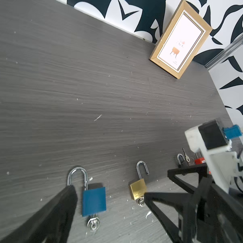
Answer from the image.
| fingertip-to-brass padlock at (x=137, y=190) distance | 200 millimeters |
